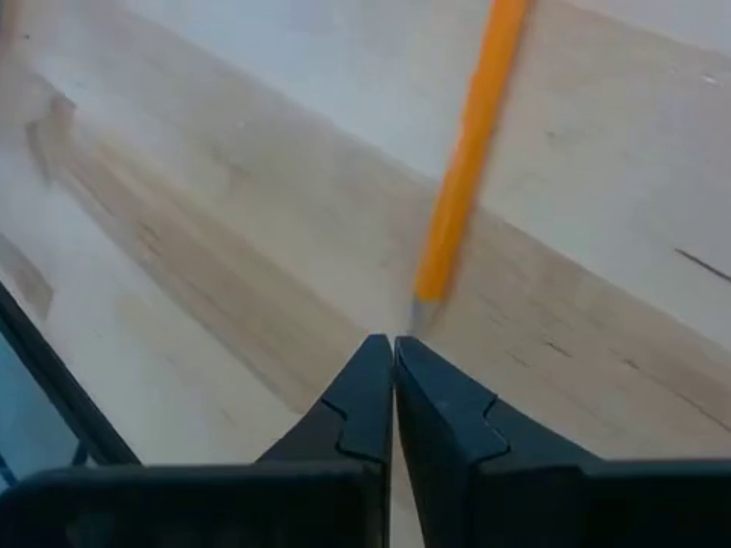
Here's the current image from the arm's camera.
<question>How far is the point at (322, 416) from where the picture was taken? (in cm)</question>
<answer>6.9 cm.</answer>
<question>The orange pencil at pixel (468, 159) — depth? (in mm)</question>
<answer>117 mm.</answer>
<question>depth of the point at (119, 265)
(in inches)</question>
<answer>7.4 in.</answer>
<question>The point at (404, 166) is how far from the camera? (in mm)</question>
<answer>127 mm.</answer>
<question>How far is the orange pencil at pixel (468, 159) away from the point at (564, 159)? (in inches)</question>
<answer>0.8 in.</answer>
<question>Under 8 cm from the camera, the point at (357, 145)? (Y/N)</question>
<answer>N.</answer>
